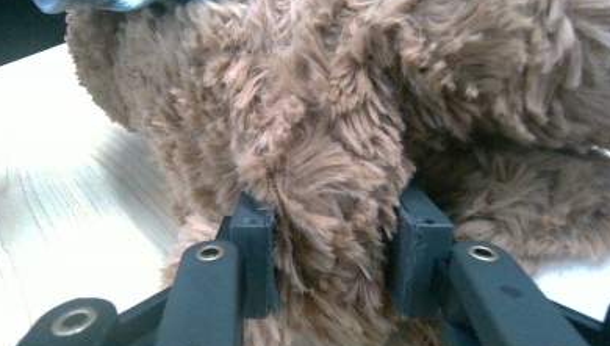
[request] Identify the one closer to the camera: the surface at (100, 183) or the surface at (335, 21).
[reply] Going with the surface at (335, 21).
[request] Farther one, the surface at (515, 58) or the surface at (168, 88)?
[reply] the surface at (168, 88)
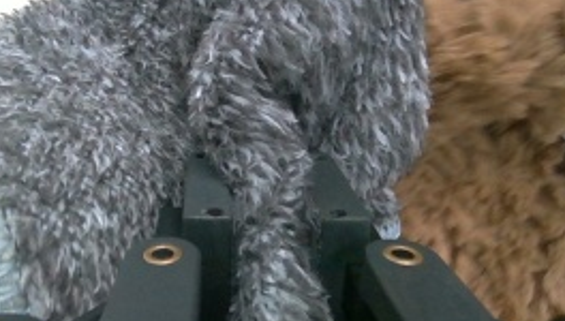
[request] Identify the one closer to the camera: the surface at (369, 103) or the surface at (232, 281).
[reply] Going with the surface at (232, 281).
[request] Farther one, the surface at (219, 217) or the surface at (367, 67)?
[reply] the surface at (367, 67)
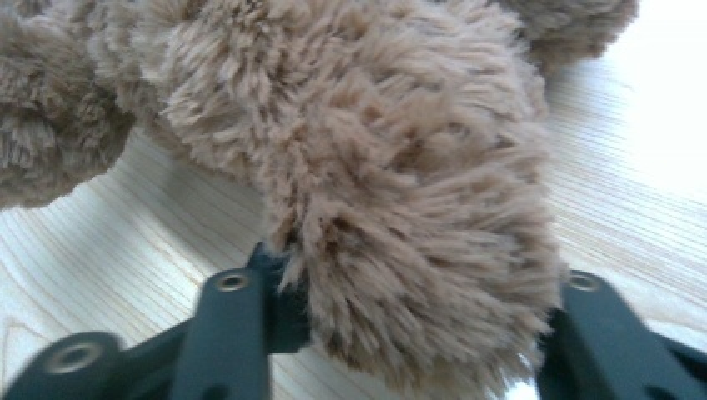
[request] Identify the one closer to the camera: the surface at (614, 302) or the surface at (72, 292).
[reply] Going with the surface at (614, 302).
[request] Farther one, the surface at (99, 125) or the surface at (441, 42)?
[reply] the surface at (99, 125)
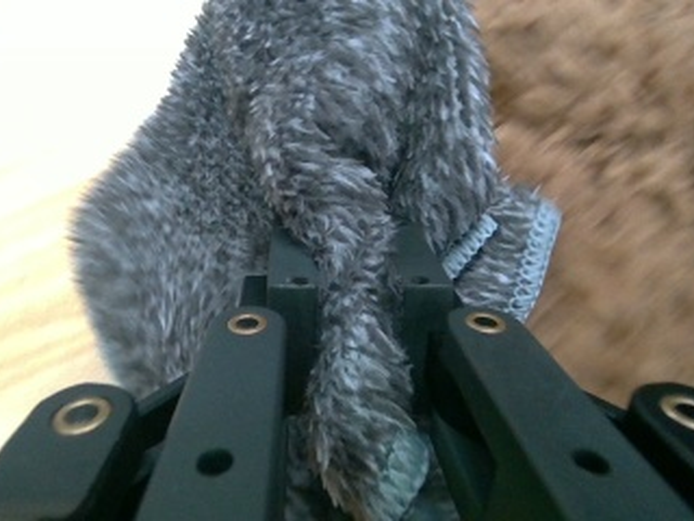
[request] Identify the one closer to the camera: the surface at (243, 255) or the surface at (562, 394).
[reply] Going with the surface at (562, 394).
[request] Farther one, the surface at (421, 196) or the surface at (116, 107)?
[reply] the surface at (116, 107)
